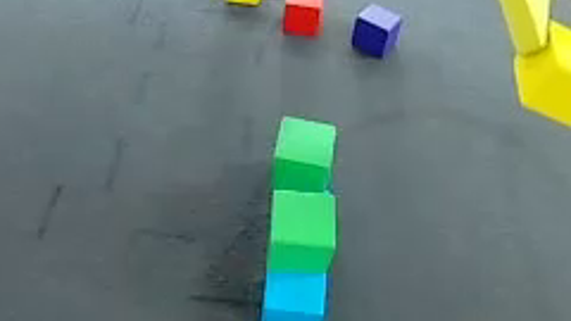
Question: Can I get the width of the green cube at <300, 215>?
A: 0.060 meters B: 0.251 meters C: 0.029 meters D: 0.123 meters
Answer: C: 0.029 meters

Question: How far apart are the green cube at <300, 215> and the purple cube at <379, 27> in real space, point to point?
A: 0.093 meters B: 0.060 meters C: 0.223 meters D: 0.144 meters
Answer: C: 0.223 meters

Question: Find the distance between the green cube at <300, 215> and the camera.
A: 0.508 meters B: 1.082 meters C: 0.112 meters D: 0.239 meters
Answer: D: 0.239 meters

